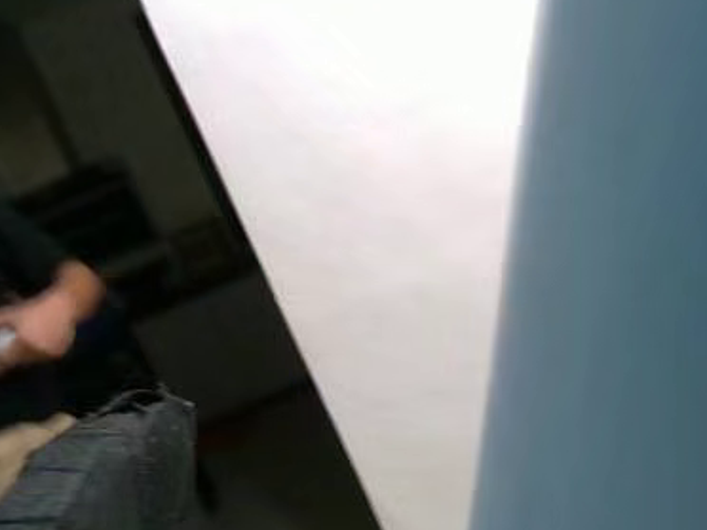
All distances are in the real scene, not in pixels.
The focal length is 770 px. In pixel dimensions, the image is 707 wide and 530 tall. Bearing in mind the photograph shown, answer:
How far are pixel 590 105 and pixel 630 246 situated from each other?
0.01m

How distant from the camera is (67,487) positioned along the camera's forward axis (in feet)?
0.25

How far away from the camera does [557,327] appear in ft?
0.26

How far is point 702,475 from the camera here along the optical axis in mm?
65

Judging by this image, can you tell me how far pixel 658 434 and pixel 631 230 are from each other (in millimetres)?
19

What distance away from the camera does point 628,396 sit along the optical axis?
0.232ft

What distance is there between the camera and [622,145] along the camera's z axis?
72mm

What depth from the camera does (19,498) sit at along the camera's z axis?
76 mm

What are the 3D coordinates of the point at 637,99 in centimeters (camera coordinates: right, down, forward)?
(2.6, -1.5, 7.1)

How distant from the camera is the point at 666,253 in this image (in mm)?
68

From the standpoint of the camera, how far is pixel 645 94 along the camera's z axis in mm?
71

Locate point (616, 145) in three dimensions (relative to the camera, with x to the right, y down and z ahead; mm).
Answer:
(25, -11, 73)

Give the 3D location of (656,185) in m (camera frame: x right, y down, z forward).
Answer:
(0.028, -0.007, 0.069)

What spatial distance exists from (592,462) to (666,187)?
0.089 ft

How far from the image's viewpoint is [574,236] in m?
0.08
